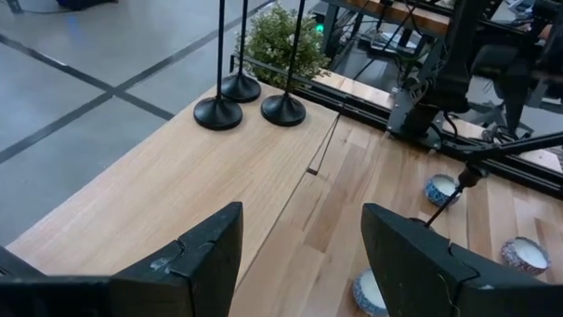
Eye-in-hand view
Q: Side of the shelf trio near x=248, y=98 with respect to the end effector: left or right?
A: Left
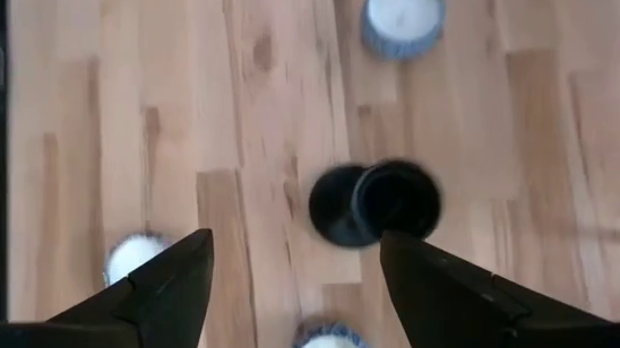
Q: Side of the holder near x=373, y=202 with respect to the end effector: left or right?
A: Right
